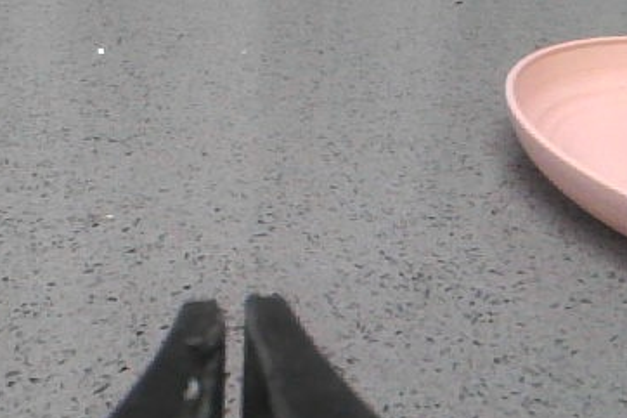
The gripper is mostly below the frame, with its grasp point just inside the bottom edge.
Operator: Is the pink plate located at (608, 122) sitting left or right of the fingertips?
A) right
B) left
Robot: A
Operator: how far do the fingers have to go forward to get to the pink plate located at (608, 122)
A) 24.9 centimetres
B) 13.6 centimetres
Robot: A
